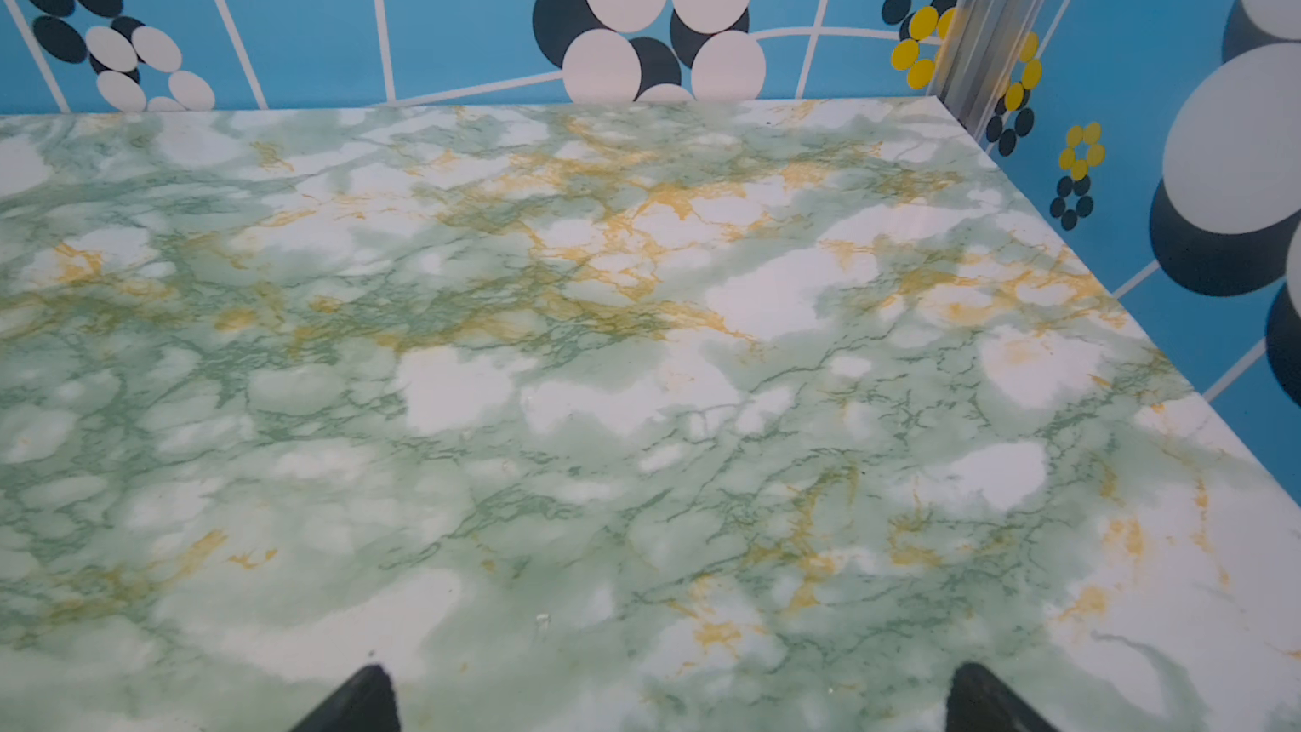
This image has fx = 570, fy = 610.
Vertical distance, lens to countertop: 0.174 m
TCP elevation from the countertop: 0.070 m
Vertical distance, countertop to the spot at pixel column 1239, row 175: 0.044 m
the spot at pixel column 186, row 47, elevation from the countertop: 0.018 m
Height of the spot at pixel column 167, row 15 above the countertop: 0.033 m
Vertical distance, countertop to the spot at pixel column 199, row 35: 0.024 m
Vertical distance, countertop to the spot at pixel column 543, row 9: 0.039 m
